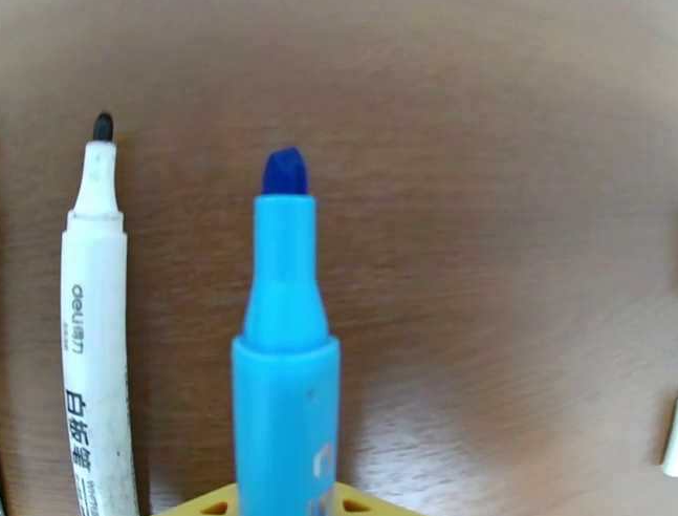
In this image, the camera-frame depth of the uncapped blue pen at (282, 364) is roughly 5.1 cm.
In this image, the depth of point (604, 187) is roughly 11.8 cm.
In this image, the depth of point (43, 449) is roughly 8.7 cm.
